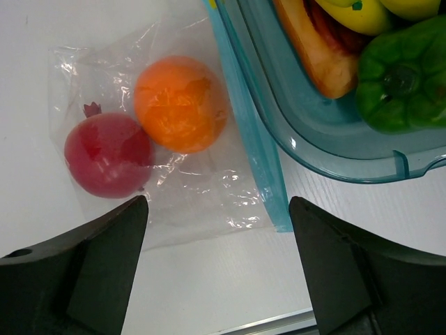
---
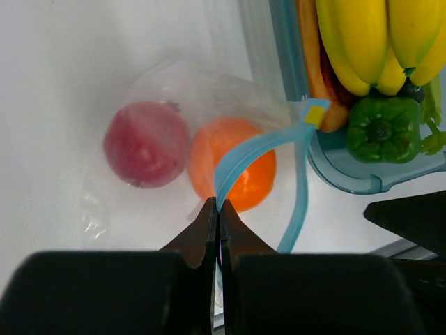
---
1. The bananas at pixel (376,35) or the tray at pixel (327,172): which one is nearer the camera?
the bananas
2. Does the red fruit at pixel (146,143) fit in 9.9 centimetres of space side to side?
yep
